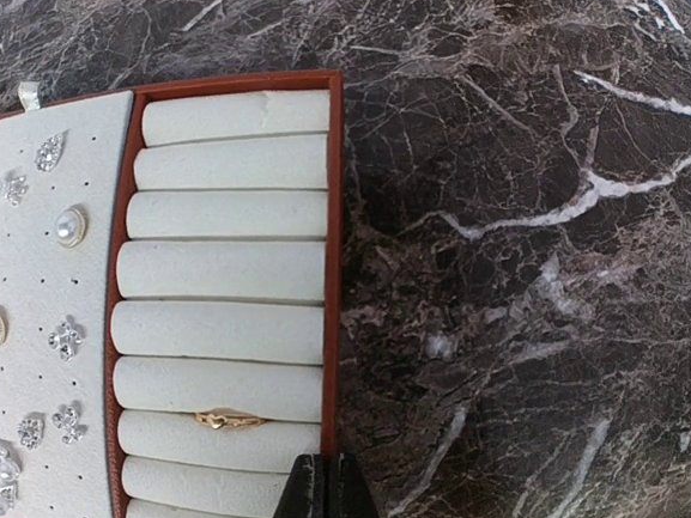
Operator: Determine whether point (114, 428) is positioned at a distance of less than 3 inches from the camera. (Y/N)
Robot: N
Operator: How far away does point (431, 203) sit from the point where this was shot?
Robot: 4.9 inches
Operator: How far does point (377, 440) lie from the point of view of this shot?
Robot: 4.5 inches
